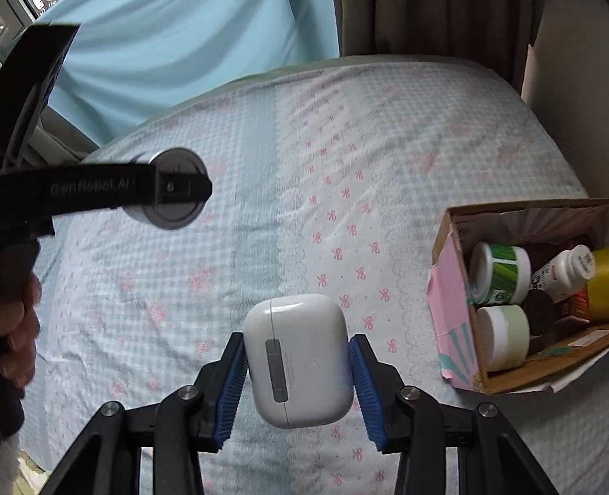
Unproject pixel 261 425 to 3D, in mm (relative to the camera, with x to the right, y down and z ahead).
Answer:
(-50, 208, 265)

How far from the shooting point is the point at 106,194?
0.09m

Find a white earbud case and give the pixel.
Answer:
(300, 360)

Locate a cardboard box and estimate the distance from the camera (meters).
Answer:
(517,379), 0.154 meters

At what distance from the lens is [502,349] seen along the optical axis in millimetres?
191

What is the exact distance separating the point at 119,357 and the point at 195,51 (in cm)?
93.4

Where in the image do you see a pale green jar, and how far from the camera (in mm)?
(504,335), 193 mm

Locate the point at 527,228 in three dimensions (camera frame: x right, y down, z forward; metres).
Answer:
(0.271, -0.031, 0.247)

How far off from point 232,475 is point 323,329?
0.29m

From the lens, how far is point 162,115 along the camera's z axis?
2.085 ft

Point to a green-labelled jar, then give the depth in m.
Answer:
(502, 273), 0.220 m

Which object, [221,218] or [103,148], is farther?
[103,148]

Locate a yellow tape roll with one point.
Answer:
[603,291]

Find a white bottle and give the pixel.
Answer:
(568,273)

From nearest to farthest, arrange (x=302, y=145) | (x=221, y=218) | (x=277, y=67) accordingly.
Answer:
(x=221, y=218) < (x=302, y=145) < (x=277, y=67)

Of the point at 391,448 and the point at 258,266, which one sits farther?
the point at 258,266

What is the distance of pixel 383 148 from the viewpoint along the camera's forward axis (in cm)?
40.4

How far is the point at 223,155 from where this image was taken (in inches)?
19.03

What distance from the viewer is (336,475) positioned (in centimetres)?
21.9

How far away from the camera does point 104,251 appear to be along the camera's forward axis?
45.6 centimetres

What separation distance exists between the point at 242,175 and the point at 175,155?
1.026 ft

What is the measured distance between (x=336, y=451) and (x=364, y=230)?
276 millimetres

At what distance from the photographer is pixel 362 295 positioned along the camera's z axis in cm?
31.5
